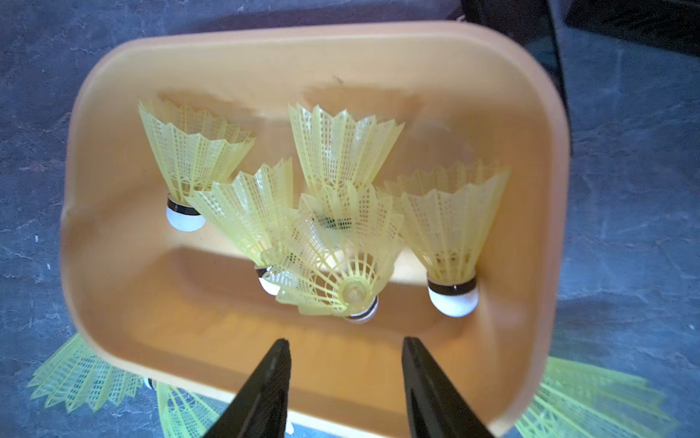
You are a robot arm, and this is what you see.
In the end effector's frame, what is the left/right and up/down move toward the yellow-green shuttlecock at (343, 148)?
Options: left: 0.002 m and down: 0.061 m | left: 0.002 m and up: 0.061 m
left: 0.002 m and up: 0.061 m
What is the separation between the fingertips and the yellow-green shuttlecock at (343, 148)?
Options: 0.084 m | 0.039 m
0.084 m
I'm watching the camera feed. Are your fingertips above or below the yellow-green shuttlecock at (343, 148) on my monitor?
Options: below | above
below
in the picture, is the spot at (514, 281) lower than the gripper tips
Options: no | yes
no
